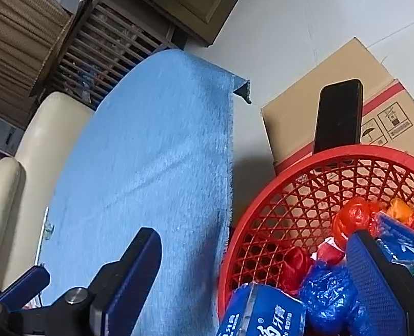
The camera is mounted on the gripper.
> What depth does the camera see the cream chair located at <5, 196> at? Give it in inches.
Around 36 inches.
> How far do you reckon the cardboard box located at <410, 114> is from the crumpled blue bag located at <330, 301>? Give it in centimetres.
Around 29 centimetres.
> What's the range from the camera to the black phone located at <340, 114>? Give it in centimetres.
Around 47 centimetres.
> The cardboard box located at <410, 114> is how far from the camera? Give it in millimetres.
Around 371 millimetres.
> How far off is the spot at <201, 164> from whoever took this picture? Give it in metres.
Around 0.38 metres.
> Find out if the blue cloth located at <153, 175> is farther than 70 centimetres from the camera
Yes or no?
No.
